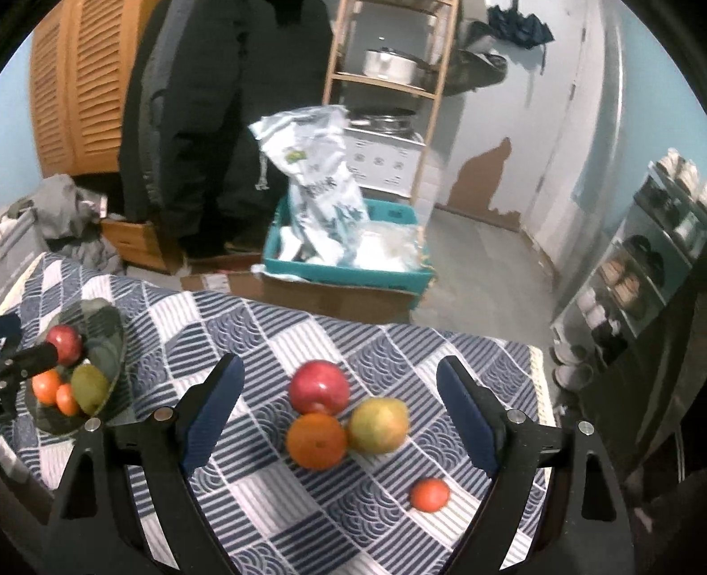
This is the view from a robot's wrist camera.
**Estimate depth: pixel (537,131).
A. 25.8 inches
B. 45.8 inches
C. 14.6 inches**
B

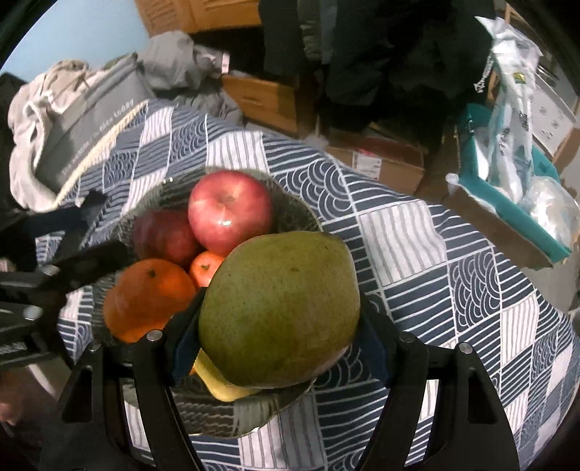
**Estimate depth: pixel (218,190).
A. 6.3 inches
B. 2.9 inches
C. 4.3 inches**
A

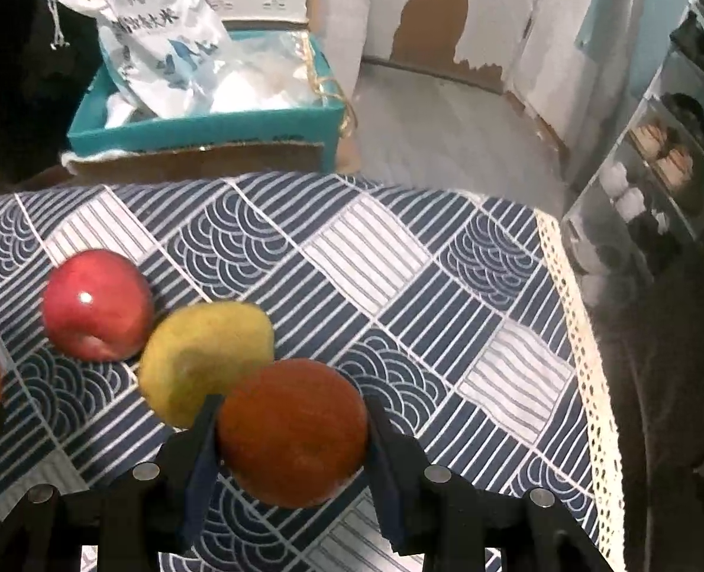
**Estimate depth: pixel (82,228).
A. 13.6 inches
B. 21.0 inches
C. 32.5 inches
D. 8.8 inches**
D

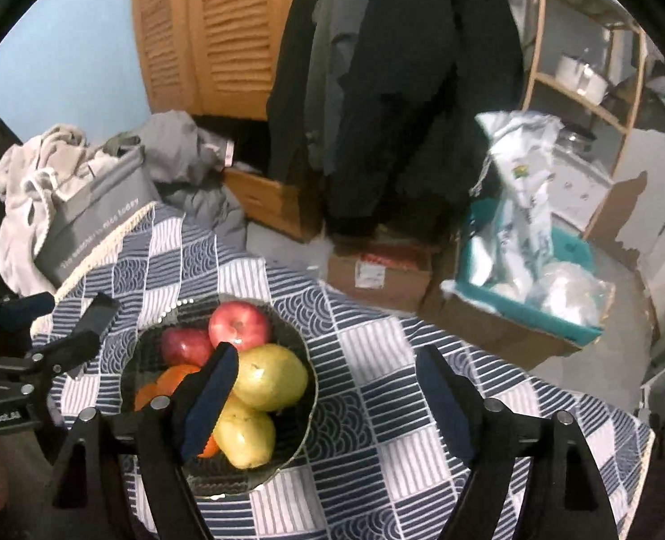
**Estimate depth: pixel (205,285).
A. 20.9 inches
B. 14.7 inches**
B

